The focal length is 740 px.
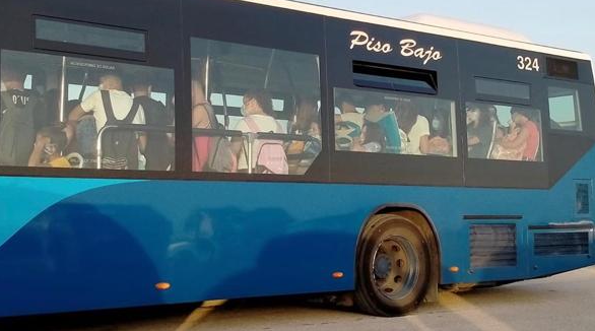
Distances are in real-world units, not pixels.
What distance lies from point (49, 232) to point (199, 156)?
148cm

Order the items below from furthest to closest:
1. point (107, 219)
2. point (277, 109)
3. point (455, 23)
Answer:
point (455, 23)
point (277, 109)
point (107, 219)

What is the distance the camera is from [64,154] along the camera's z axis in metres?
5.90

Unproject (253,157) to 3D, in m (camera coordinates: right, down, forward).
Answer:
(-0.42, -0.07, 6.93)

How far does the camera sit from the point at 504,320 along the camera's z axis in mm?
7765

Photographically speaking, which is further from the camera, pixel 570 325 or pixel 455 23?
pixel 455 23

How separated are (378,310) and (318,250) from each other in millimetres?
1090

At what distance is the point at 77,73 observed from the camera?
602 cm

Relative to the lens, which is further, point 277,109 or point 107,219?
point 277,109

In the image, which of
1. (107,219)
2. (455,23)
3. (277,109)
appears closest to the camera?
(107,219)

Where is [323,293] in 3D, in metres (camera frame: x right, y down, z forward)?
(0.26, 1.31, 7.48)

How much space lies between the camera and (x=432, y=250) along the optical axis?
8.19 m

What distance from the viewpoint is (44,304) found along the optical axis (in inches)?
225

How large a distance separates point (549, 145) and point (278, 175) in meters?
3.96

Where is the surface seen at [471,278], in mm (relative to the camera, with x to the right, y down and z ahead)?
(1990, 1294, 8423)

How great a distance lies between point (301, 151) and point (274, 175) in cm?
42

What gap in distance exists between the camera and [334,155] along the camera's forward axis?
7.43 m

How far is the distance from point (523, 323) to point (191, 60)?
14.0 feet

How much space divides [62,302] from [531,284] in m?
8.00

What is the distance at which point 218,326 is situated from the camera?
733 centimetres

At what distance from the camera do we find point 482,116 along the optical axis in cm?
867

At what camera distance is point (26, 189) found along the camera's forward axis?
222 inches
